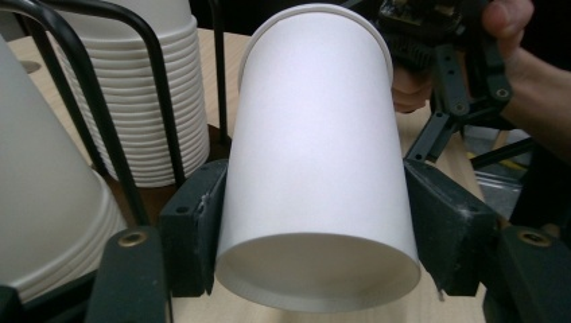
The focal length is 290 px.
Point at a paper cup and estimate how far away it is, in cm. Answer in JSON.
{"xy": [318, 246], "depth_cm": 6.4}
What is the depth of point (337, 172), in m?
0.07
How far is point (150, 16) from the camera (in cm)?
14.3
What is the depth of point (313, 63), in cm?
8.4
